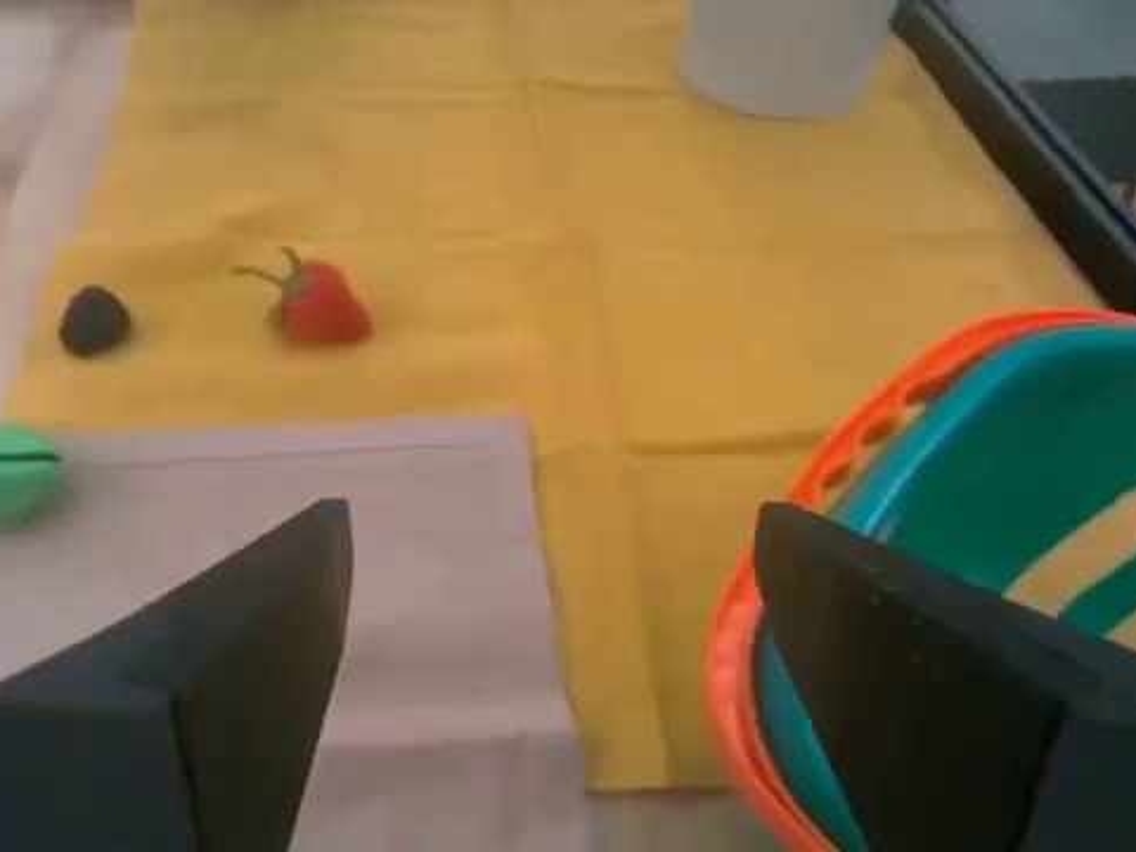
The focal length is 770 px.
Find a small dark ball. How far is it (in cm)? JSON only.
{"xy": [95, 320], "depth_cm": 29.3}
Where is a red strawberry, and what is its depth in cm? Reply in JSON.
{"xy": [320, 318], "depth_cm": 29.2}
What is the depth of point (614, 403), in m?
0.290
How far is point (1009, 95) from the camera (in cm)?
39.6
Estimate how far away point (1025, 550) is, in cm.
22.6
